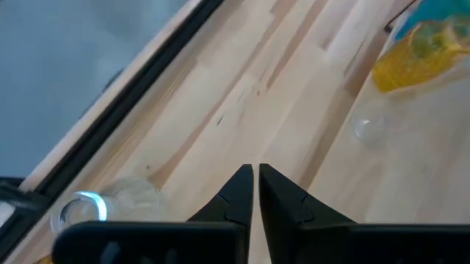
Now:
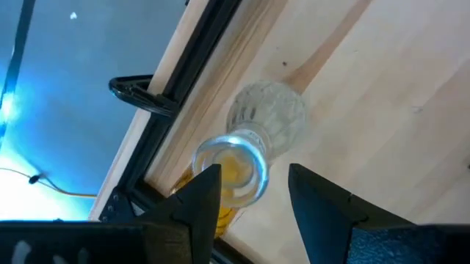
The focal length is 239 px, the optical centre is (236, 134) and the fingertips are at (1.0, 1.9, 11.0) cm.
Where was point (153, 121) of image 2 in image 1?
[16, 217]
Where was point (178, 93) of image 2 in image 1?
[51, 190]
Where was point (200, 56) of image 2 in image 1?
[75, 164]
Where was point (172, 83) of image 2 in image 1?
[47, 180]
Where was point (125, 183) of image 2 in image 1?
out of view
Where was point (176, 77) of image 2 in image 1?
[51, 176]
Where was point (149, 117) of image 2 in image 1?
[13, 212]
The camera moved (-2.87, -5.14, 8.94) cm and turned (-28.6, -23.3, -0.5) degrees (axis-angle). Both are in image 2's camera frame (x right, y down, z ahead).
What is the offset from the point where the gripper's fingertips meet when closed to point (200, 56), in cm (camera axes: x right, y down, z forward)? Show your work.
Match in image 1: (75, 164)
Lens distortion: small, but the parallax is too slight for a reliable depth
Depth by eye ≈ 22.9 cm
Right of the camera = (x - centre x) * depth / focal length = (200 - 236) * 22.9 / 239 = -3.4 cm
Down from the camera = (y - centre y) * depth / focal length = (56 - 134) * 22.9 / 239 = -7.5 cm
Offset = (right, down, depth) - fingertips = (-3.4, -7.5, 22.9) - (1.0, 1.9, 11.0) = (-4.4, -9.4, 11.9) cm
Would the fingertips close on that exact spot? no
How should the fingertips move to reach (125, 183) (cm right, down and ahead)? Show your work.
Match in image 1: out of view, so can't triangulate
Depth by eye ≈ 28.6 cm
Right of the camera ≈ -13.4 cm
Down from the camera ≈ 6.0 cm
Offset = (right, down, depth) - fingertips = (-13.4, 6.0, 28.6) - (1.0, 1.9, 11.0) = (-14.4, 4.1, 17.6) cm
Would the fingertips close on that exact spot? no
